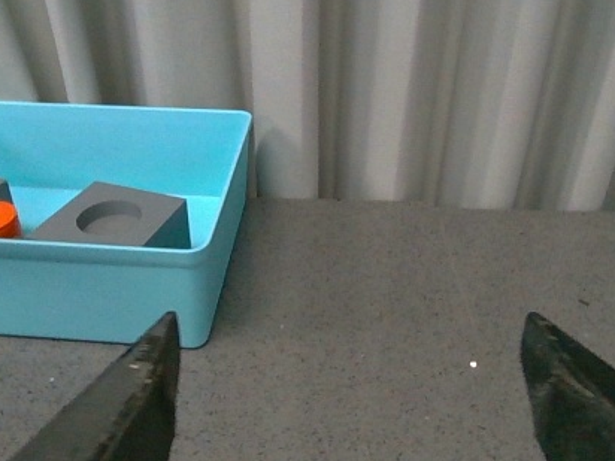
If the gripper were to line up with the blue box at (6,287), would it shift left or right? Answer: Left!
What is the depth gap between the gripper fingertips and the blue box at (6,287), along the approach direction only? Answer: About 26.0 centimetres, forward only.
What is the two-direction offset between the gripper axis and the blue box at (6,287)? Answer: It's 21.5 centimetres to the left and 20.4 centimetres down in the gripper's frame.
